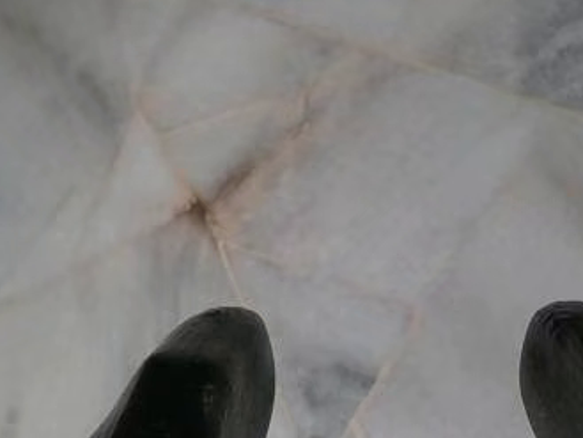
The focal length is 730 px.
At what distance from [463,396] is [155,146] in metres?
0.435

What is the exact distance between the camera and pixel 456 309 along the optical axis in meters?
0.675

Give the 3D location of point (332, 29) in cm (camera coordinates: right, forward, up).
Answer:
(4.4, 77.7, 19.8)

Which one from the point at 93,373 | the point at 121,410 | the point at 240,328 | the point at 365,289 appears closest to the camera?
the point at 121,410

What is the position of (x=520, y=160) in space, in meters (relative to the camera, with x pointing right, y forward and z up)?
(0.218, 0.681, 0.056)

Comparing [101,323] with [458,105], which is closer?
[458,105]

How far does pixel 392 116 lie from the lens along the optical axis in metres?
0.735

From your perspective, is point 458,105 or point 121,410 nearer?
point 121,410

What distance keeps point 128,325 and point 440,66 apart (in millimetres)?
431

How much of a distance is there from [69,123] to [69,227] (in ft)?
0.415

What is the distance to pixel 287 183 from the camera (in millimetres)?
762

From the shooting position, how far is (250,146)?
2.578 ft

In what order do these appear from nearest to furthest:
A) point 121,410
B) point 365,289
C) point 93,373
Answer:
point 121,410, point 365,289, point 93,373

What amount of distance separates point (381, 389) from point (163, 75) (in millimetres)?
430

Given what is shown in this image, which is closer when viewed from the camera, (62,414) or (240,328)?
(240,328)

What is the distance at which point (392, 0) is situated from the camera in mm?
760

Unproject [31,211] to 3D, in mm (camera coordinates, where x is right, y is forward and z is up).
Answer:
(-308, 885, 7)

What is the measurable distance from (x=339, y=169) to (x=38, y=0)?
46.7 centimetres

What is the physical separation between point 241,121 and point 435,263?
0.262 meters

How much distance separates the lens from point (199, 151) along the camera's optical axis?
0.808m

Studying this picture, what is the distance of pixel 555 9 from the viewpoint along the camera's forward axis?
698mm

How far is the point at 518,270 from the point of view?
26.06 inches

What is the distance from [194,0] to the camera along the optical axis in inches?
33.52
